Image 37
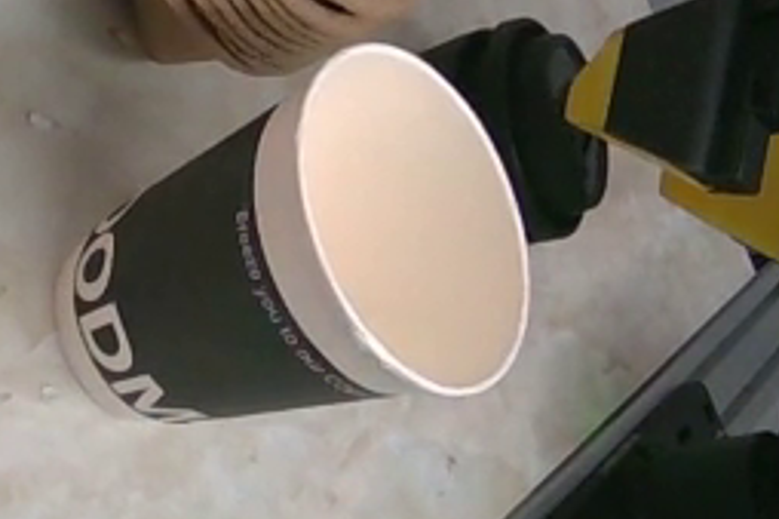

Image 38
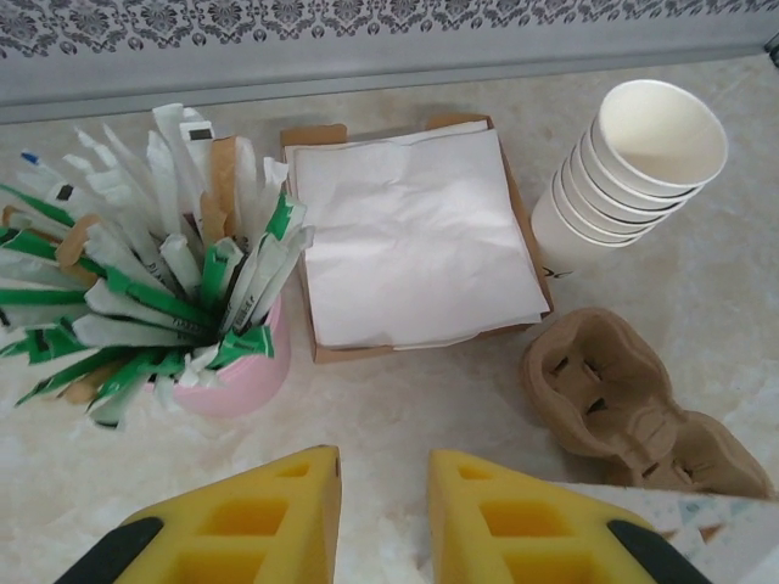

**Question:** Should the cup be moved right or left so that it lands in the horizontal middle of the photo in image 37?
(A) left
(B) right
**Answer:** B

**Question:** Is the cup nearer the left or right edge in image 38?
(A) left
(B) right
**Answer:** B

